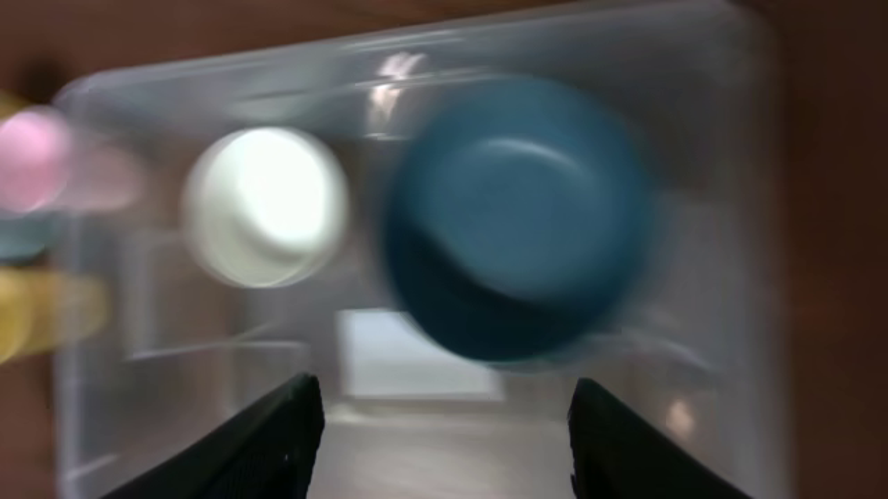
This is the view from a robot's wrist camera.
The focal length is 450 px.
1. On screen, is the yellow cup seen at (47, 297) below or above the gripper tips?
above
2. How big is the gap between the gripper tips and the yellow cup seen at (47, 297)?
16.4 inches
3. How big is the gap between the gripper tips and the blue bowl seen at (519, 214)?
9.3 inches
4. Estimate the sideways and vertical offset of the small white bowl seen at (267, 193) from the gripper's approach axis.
left: 5.7 inches and down: 1.7 inches
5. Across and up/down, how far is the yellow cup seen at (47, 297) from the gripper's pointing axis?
left: 12.6 inches and down: 4.6 inches
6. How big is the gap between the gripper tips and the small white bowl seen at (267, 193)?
12.6 inches
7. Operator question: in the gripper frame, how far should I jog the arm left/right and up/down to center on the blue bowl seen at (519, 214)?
right: 2.1 inches and down: 1.5 inches
